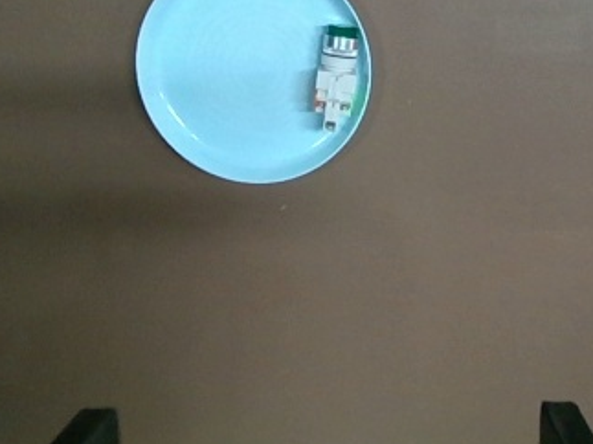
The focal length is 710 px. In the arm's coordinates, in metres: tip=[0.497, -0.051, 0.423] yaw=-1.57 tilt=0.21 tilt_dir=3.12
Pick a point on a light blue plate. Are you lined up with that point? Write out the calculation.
Light blue plate: at (232, 33)
Spot straight below the gripper: (367, 79)
Gap right in the picture ≈ -0.107 m
Gap up in the picture ≈ 0.036 m
Picture right, in the arm's axes = (cos(yaw), sin(yaw)) = (cos(-1.57), sin(-1.57)) = (0.001, -1.000)
Picture up, in the arm's axes = (-sin(yaw), cos(yaw)) = (1.000, 0.001)
Move = gap right × picture right + gap up × picture up = -0.107 × (0.001, -1.000) + 0.036 × (1.000, 0.001) = (0.036, 0.107) m
Goal = tip + move = (0.497, -0.051) + (0.036, 0.107) = (0.533, 0.056) m
Length of the move = √(0.036² + 0.107²) = 0.113 m
Lined up (within 0.02 m)? 0.113 ≥ 0.02, so no
